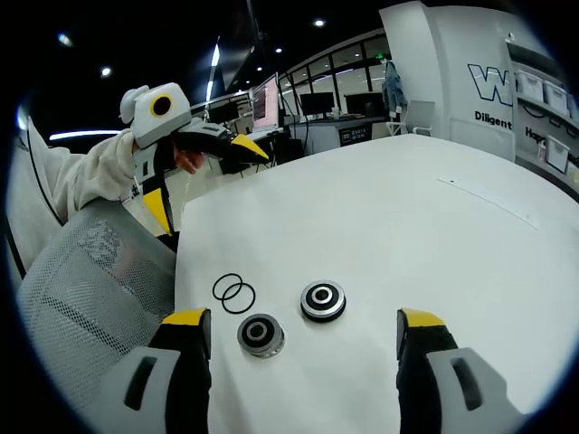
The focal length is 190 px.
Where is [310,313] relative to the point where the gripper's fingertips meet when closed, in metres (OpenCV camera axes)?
(0.007, 0.021, 0.034)

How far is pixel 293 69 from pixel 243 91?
1505 mm

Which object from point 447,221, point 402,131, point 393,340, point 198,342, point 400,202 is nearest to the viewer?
point 198,342

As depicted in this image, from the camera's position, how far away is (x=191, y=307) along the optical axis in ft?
0.658

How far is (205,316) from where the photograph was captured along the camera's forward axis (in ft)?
0.307

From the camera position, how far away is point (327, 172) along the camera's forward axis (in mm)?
499

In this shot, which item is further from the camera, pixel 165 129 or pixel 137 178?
pixel 165 129

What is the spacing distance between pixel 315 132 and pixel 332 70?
2.555 metres

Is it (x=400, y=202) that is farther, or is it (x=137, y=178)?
(x=400, y=202)

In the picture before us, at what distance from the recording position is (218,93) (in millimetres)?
4051

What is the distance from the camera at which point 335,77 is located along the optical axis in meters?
3.361

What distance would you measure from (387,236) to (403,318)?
0.175 metres

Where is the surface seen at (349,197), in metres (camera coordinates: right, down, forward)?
(0.099, -0.047, 0.358)

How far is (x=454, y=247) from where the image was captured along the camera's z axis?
0.193 meters

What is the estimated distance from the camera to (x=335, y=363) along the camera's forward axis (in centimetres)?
12.6

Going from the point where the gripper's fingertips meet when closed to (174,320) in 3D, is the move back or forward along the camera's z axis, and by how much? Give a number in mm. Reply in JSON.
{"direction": "back", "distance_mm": 47}

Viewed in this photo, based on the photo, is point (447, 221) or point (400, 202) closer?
point (447, 221)

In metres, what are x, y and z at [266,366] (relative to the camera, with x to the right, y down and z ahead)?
(-0.028, 0.128, 0.133)

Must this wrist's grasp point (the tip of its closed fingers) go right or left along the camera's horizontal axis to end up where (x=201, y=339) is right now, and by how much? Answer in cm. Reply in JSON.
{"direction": "left", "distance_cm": 5.2}

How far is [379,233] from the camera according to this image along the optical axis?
254 mm

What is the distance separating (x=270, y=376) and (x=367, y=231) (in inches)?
8.79

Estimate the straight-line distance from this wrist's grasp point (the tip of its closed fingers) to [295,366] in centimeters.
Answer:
6.2

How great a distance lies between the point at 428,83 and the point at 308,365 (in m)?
2.536

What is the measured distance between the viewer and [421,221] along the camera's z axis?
0.255 m

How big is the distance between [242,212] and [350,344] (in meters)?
0.328

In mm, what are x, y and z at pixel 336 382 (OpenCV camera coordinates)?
(30, 128, 111)

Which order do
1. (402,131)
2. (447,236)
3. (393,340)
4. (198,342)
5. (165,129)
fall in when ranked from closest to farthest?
1. (198,342)
2. (393,340)
3. (165,129)
4. (447,236)
5. (402,131)
